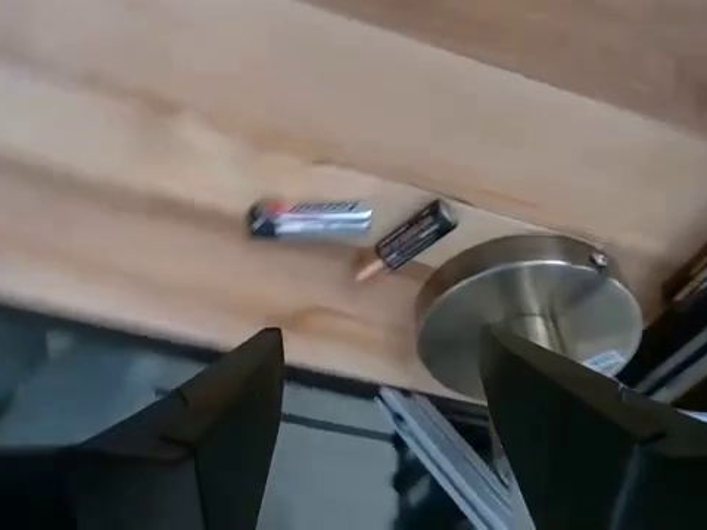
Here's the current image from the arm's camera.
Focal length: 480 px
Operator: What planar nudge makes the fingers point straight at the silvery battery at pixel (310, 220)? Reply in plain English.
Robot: Approximately 2.6 cm left and 0.3 cm up.
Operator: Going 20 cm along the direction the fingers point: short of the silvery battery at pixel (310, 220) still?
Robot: No
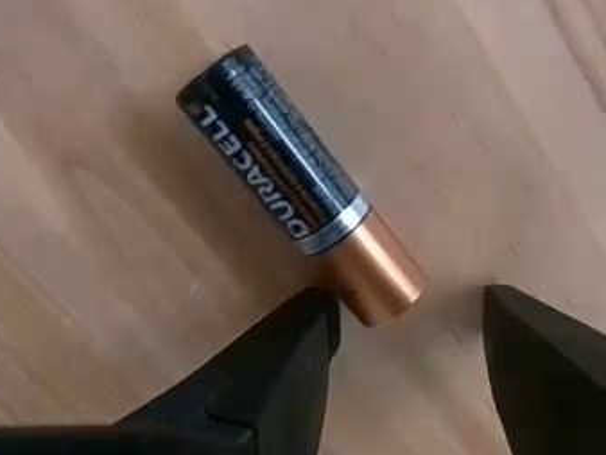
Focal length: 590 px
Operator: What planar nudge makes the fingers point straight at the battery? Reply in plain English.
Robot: Approximately 2.0 cm left and 2.6 cm up.
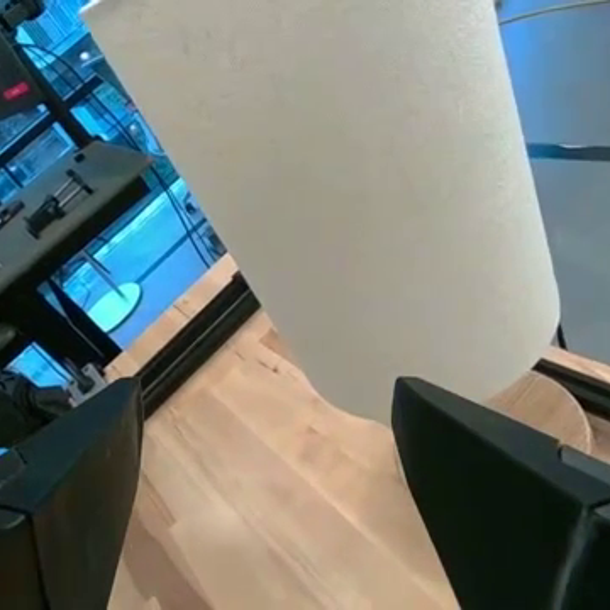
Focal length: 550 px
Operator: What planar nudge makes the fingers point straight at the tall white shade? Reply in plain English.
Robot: Approximately 3.7 cm right and 2.4 cm up.
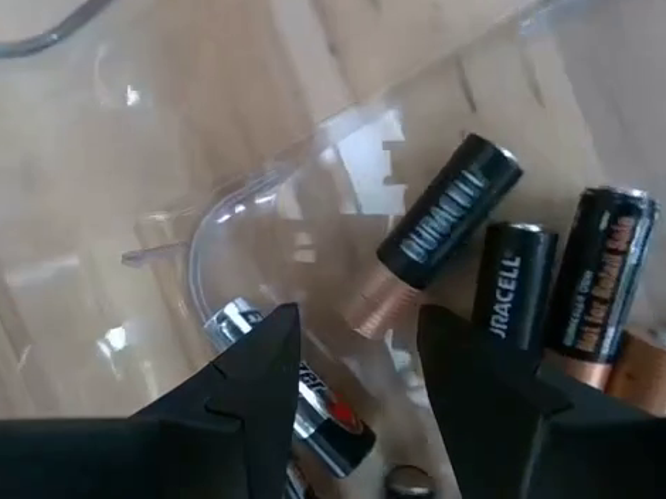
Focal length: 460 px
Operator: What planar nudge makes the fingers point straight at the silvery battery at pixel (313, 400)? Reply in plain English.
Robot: Approximately 1.3 cm left and 1.9 cm down.
